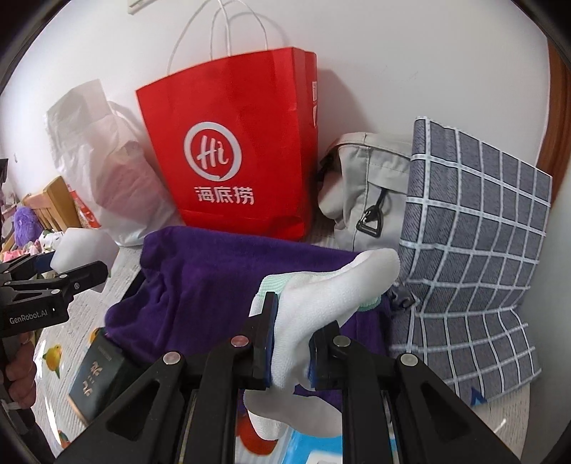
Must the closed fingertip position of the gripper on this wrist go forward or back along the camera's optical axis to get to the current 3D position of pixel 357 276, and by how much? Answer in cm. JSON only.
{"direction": "back", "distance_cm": 3.8}

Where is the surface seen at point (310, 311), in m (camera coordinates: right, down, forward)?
(0.008, 0.028, 0.085)

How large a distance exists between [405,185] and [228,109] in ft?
0.714

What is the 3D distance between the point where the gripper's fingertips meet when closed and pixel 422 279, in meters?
0.156

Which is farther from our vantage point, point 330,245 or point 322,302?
point 330,245

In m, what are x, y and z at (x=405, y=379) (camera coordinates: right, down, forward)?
(0.037, 0.044, 0.054)

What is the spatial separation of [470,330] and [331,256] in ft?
0.730

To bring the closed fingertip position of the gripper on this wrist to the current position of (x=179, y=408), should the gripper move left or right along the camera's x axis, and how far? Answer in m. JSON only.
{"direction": "left", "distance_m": 0.035}

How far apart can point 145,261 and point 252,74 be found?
29.6 cm

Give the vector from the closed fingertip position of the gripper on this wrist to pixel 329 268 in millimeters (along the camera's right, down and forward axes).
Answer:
(51, -2, 159)

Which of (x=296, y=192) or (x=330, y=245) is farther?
(x=330, y=245)

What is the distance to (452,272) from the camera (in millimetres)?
193

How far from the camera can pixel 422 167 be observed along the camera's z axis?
0.561ft

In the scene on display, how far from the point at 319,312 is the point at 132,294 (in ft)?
0.992

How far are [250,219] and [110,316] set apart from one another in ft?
0.837

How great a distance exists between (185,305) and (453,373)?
34.8 centimetres

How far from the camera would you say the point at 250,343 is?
3.02 inches

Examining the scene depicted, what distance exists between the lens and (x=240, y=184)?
277 mm

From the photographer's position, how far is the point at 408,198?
0.191 m

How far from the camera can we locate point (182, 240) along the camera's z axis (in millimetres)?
329

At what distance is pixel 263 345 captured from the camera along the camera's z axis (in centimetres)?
7.7

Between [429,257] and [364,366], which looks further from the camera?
[429,257]

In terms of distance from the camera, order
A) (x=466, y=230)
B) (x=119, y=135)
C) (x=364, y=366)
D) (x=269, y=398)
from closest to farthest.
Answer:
(x=364, y=366)
(x=269, y=398)
(x=466, y=230)
(x=119, y=135)

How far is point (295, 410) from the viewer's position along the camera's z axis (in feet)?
0.318

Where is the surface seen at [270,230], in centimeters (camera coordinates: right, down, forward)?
(-2.9, -1.8, 32.1)

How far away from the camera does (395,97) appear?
0.823 feet

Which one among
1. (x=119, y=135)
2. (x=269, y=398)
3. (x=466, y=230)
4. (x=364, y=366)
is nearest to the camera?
(x=364, y=366)
